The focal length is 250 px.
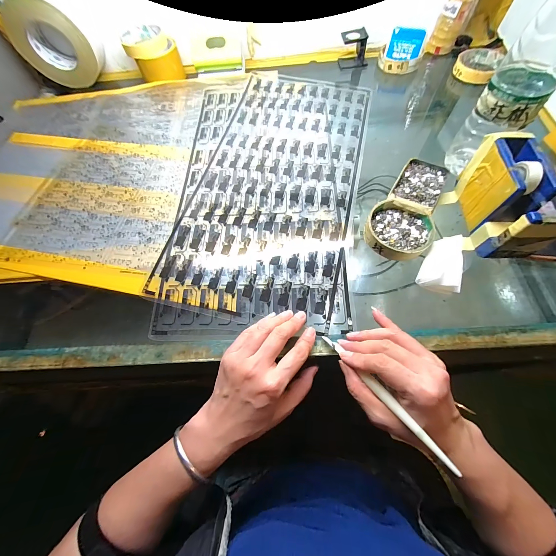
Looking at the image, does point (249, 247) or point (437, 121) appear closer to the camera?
point (249, 247)

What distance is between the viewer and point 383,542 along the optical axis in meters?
0.186

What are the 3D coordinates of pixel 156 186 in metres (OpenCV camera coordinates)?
(-0.193, -0.146, 0.397)

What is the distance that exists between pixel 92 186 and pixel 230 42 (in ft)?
1.279

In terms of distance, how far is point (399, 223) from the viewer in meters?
0.333

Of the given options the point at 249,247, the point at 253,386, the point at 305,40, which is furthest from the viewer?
the point at 305,40

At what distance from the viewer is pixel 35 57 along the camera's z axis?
0.506 meters

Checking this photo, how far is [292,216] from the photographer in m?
0.350

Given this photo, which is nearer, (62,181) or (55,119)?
(62,181)

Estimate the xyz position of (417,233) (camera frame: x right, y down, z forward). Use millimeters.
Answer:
(182, -57, 325)

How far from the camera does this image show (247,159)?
410 millimetres

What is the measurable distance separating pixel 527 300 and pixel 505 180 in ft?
1.040

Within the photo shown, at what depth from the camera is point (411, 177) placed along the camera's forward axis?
1.199 feet

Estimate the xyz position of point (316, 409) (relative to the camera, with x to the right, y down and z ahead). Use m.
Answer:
(0.069, 0.240, 0.454)

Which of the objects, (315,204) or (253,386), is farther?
(315,204)

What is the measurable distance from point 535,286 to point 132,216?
2.349ft

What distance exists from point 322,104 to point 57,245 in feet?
1.628

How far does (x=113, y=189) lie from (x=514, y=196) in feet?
1.765

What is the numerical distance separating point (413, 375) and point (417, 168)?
12.27 inches

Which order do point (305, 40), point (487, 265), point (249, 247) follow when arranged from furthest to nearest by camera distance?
point (305, 40) → point (487, 265) → point (249, 247)

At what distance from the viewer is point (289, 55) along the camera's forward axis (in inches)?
22.60

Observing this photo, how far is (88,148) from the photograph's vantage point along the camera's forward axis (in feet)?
1.475

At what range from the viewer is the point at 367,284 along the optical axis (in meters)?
0.486
